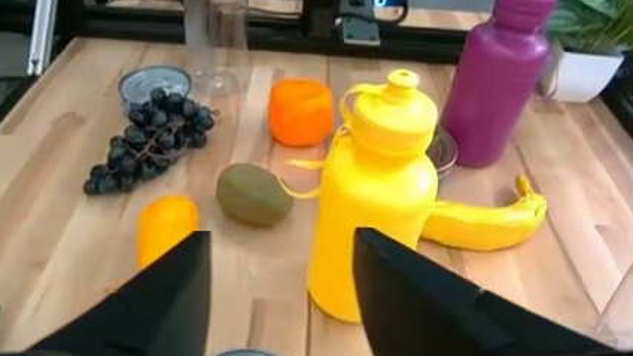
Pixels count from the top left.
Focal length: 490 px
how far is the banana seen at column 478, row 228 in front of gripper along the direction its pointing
roughly 10.6 inches
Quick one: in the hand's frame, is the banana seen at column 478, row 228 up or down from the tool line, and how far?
5.2 inches down
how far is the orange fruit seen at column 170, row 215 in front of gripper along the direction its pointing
roughly 10.1 inches
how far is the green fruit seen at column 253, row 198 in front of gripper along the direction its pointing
roughly 11.4 inches
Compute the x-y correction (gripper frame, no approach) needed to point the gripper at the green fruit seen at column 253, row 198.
0.2 inches left and 4.4 inches down
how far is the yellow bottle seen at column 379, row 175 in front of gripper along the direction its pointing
roughly 6.8 inches
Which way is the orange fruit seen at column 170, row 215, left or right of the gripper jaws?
left
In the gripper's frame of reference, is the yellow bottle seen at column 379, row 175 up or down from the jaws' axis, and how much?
1.8 inches down
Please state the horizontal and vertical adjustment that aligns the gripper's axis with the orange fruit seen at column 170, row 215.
2.8 inches left and 4.4 inches down
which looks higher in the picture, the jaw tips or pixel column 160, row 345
the jaw tips
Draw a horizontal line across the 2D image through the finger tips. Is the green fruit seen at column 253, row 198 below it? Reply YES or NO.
NO
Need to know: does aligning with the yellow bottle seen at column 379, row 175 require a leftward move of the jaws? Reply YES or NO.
NO
